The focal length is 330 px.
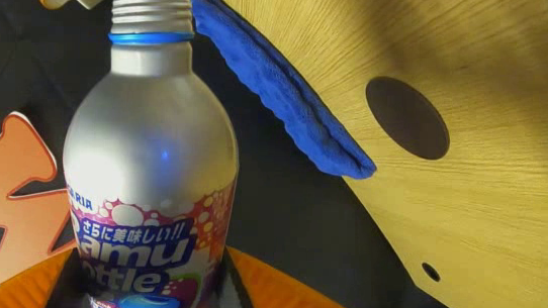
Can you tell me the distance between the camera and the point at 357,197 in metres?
0.56

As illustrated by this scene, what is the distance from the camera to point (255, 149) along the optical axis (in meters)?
0.52

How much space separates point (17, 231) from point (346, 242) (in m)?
0.58

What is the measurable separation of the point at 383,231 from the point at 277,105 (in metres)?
0.34

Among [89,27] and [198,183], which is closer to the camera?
[198,183]

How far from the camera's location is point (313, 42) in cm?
29.8

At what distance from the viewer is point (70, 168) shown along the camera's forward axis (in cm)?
8.3

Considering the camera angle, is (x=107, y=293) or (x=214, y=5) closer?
(x=107, y=293)

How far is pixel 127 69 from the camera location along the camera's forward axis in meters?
0.08

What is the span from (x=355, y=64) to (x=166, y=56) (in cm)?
22.1

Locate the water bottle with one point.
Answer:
(150, 176)

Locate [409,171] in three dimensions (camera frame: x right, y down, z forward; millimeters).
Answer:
(156, 25, 341)

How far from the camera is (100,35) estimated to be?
47.3 cm

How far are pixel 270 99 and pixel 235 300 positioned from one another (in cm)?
36.3

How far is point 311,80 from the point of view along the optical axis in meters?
0.36

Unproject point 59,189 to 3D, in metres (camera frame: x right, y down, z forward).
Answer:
(-0.340, 0.075, 0.438)

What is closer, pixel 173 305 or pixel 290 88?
pixel 173 305

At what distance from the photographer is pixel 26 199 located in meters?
0.42
